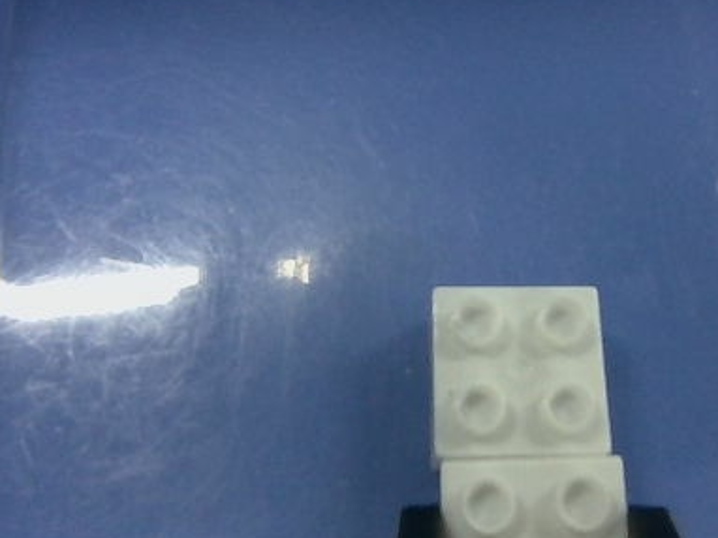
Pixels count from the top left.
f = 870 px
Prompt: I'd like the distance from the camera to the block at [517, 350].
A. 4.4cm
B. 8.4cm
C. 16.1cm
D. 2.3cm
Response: C.

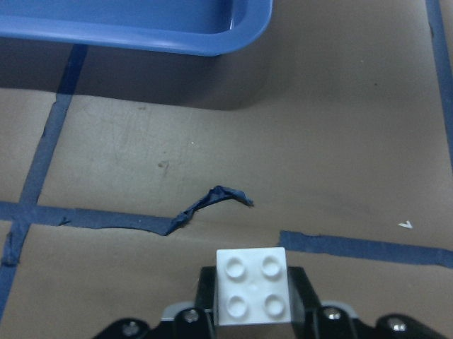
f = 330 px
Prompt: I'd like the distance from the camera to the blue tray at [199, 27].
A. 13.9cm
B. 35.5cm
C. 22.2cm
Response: C.

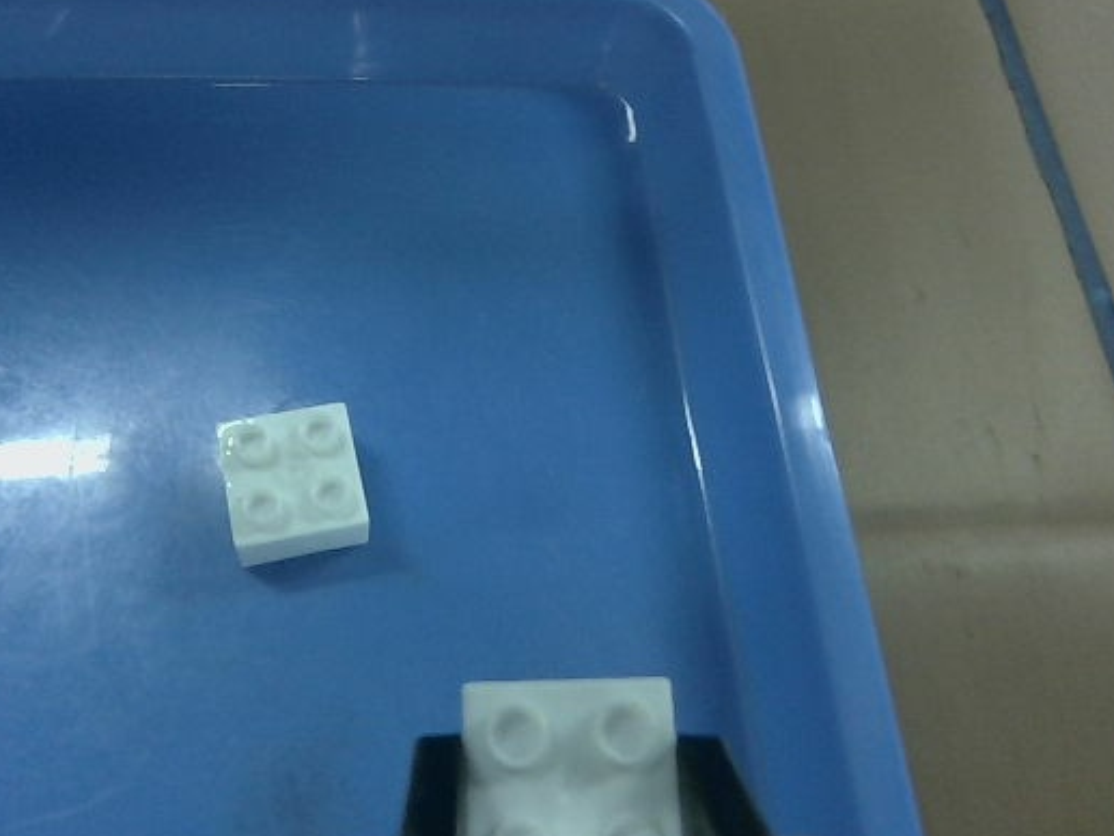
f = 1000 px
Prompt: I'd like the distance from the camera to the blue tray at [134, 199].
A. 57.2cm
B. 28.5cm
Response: B.

